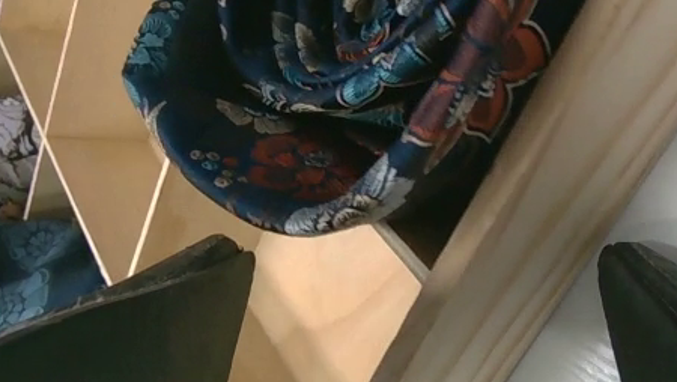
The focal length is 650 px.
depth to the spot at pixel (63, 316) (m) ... 0.098
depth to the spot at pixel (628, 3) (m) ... 0.092
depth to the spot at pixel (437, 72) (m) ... 0.109
